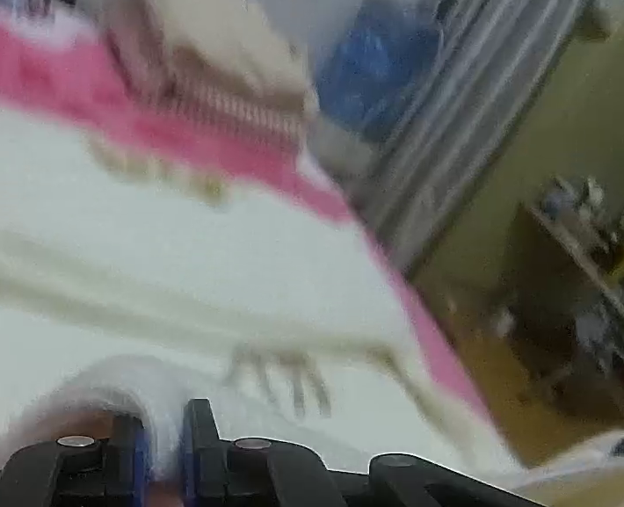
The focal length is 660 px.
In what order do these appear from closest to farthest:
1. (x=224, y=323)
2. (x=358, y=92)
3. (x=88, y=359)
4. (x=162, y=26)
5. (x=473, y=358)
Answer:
(x=88, y=359) → (x=224, y=323) → (x=162, y=26) → (x=358, y=92) → (x=473, y=358)

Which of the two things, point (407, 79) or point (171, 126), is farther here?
point (407, 79)

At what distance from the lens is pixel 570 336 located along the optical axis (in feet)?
8.658

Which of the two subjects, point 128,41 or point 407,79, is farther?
point 407,79

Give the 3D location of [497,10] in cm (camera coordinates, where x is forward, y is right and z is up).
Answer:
(166.2, 52.7, 64.7)

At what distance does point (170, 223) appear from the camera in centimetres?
48.3

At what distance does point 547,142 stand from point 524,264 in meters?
0.478

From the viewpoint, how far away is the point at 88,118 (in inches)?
24.39

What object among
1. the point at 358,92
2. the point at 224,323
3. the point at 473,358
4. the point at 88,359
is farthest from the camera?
the point at 473,358

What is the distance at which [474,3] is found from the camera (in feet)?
5.694

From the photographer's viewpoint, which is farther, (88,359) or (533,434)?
(533,434)

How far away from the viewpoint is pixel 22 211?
385 mm

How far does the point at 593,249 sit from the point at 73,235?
184.5cm

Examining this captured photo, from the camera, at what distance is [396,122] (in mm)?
1847

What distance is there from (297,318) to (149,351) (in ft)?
0.426

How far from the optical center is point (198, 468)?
10.6 cm

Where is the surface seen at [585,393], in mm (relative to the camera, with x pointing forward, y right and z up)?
(2473, 1132, -546)

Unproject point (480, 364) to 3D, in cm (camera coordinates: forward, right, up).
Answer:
(205.4, 54.9, -34.7)

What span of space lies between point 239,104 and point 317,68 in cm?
117.4

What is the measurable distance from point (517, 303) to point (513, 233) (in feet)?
1.032

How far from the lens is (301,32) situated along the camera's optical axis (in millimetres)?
1807

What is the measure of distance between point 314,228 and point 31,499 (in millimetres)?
568

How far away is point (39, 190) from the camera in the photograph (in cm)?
41.1
